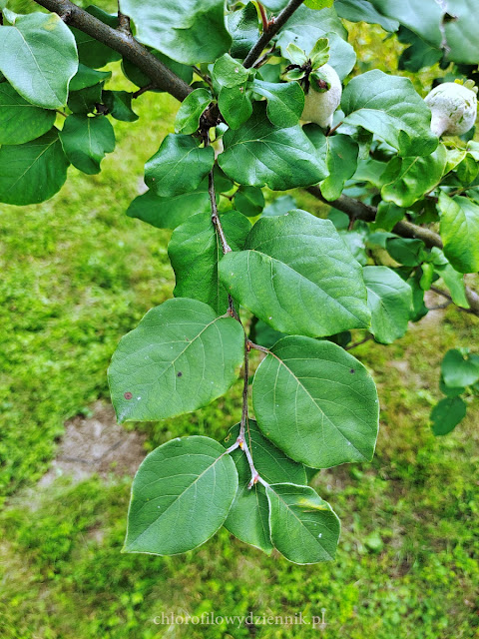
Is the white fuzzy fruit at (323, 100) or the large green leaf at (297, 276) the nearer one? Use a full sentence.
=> In this photo, of the white fuzzy fruit at (323, 100) and the large green leaf at (297, 276), the one closer to the camera is the large green leaf.
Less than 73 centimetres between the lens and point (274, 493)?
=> yes
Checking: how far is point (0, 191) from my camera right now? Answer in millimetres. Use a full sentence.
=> In camera coordinates, point (0, 191) has a depth of 519 millimetres.
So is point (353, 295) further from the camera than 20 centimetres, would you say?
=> yes
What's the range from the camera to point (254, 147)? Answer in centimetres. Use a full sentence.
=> Point (254, 147) sits 43 centimetres from the camera.
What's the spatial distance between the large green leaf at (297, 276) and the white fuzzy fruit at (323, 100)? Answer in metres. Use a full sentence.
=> The distance separating the large green leaf at (297, 276) and the white fuzzy fruit at (323, 100) is roughly 0.14 metres.
